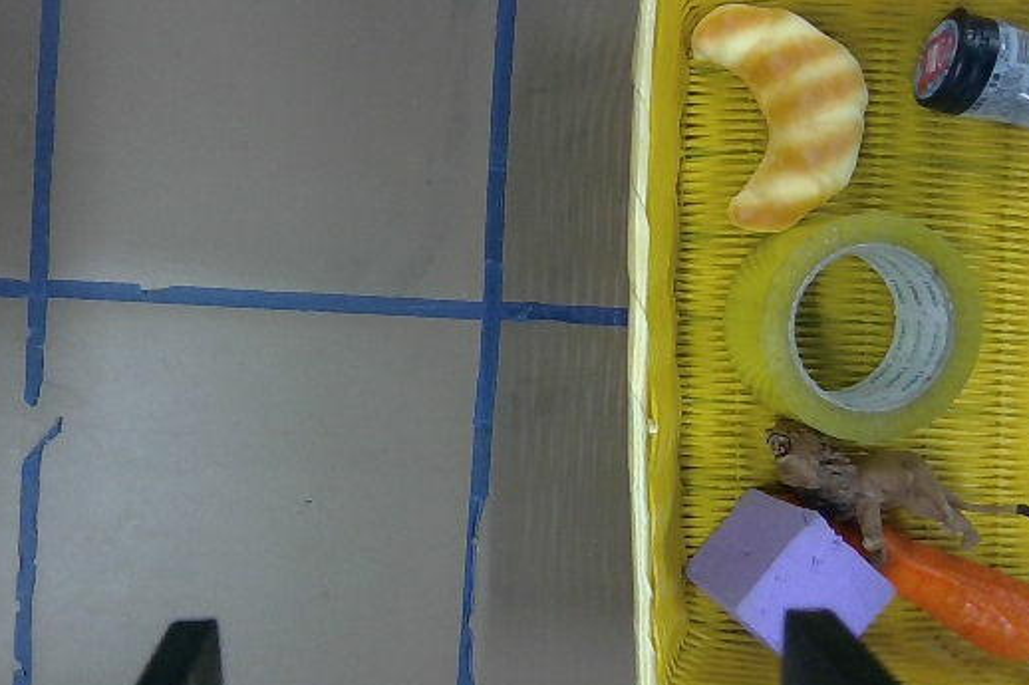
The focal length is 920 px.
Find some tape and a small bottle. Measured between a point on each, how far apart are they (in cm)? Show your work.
Tape: at (924, 370), depth ≈ 45.0 cm
Small bottle: at (986, 68), depth ≈ 43.5 cm
Gap in the image plane ≈ 14.6 cm
Depth gap = 45.0 − 43.5 = 1.5 cm
Straight-line distance = √(gap in the image plane² + depth gap²) = √(14.6² + 1.5²) = 14.7 cm
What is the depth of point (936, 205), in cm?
49.0
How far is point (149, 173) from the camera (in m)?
0.490
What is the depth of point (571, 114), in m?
0.488
